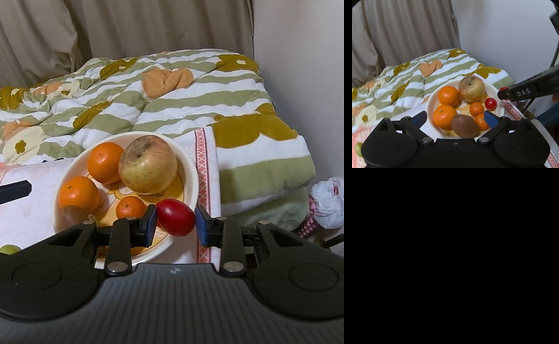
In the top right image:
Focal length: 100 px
Estimate the small red tomato located at (x=490, y=103)'s real width, not how big it looks in the image.
31 millimetres
how far between the small red tomato located at (x=490, y=103) and the apple located at (x=471, y=88)
60 millimetres
Quick one: the small red tomato located at (x=490, y=103) or the brown kiwi located at (x=464, y=126), which is farther out from the camera?
the small red tomato
For this image, determine the depth of the apple located at (x=471, y=88).
229 millimetres
